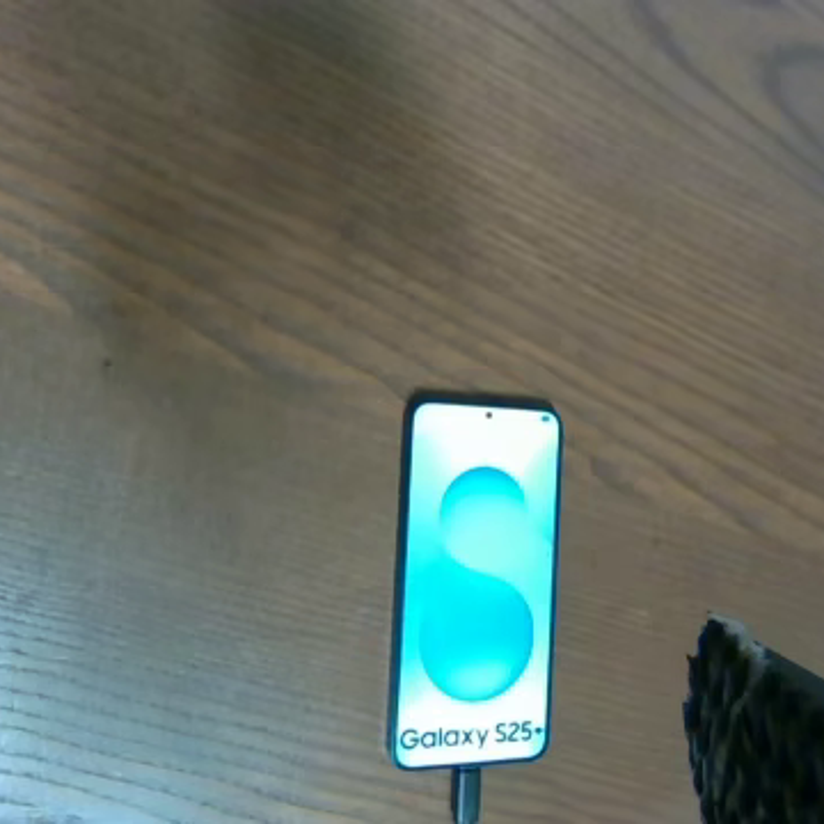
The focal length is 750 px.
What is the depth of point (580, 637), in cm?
34.6
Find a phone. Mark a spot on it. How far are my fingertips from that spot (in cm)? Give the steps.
Where the fingertips would meet: pixel (339, 676), depth ≈ 9.5 cm
Phone: pixel (481, 438), depth ≈ 32.4 cm
Ahead = object depth - fingertip depth = 32.4 - 9.5 = 22.9 cm
Right of the fingertips ≈ 5.9 cm
Down from the fingertips ≈ -2.3 cm
Total distance = √(ahead² + right² + down²) = √(22.9² + 5.9² + (-2.3)²) = 23.8 cm
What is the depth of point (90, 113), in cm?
28.8
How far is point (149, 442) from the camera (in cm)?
29.0
